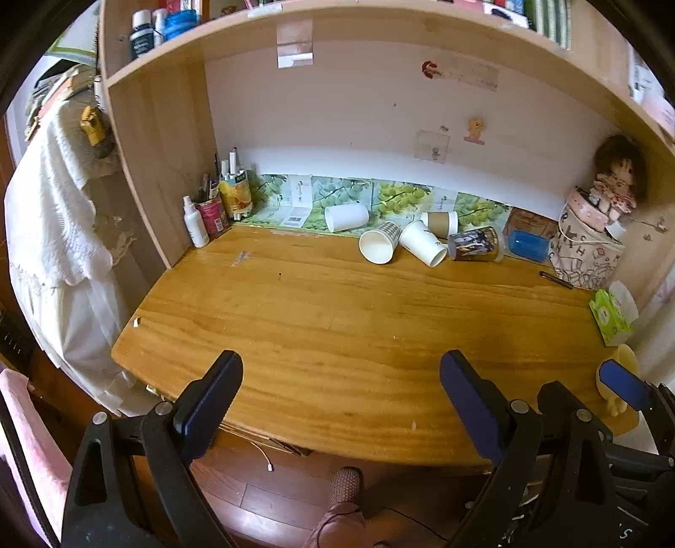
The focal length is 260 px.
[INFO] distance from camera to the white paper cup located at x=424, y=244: 48.9 cm
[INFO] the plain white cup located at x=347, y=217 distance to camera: 57.1 cm
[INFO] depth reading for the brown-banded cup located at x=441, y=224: 54.1 cm
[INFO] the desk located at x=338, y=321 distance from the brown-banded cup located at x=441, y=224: 32.5 cm
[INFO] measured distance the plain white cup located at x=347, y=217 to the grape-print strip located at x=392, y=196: 13.4 cm
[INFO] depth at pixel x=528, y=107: 34.5 cm
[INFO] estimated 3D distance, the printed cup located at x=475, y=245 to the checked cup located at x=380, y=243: 20.3 cm
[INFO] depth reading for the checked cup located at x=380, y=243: 49.7 cm
